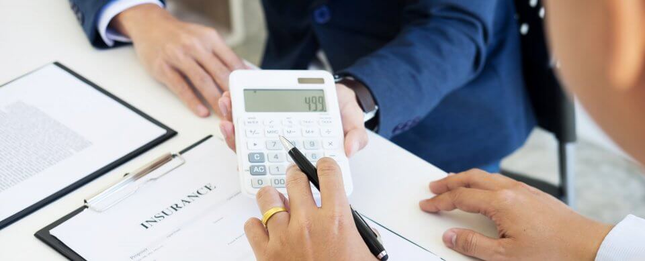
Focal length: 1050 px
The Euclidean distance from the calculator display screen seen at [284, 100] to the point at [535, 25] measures 0.5 meters.
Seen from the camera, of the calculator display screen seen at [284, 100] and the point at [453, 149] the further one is the point at [453, 149].
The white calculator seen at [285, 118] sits 1.1 meters from the camera.
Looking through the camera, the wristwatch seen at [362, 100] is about 1.2 meters away.
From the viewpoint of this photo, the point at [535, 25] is 1.5 meters away.
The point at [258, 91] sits 1.1 meters from the camera.
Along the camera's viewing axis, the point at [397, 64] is 1.3 meters out.
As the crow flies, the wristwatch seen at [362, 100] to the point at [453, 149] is 0.3 meters.
